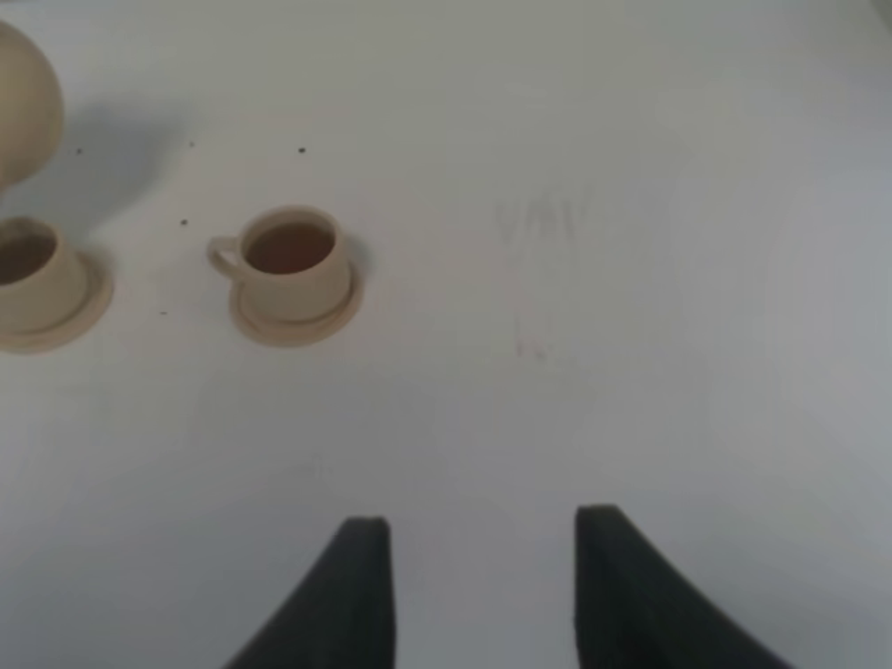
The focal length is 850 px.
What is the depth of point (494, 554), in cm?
38.6
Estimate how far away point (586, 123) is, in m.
0.574
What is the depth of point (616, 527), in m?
0.111
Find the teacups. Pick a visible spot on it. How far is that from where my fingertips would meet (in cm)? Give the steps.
Where the fingertips would meet: pixel (466, 546), depth ≈ 12.0 cm
Teacups: pixel (287, 264), depth ≈ 47.5 cm
Forward = object depth - fingertip depth = 47.5 - 12.0 = 35.5 cm
Right of the fingertips ≈ -9.3 cm
Down from the fingertips ≈ -7.0 cm
Distance = √(forward² + right² + down²) = √(35.5² + (-9.3)² + (-7.0)²) = 37.4 cm
